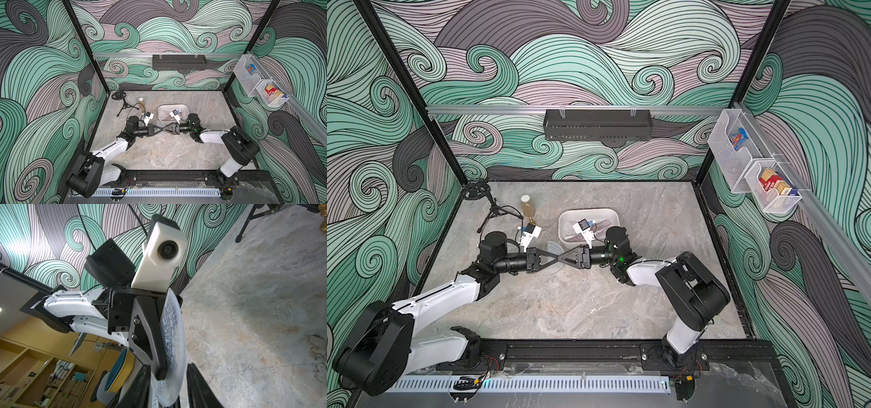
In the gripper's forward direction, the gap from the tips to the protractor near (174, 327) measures 0.9 cm.
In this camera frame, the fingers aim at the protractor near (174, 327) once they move up.
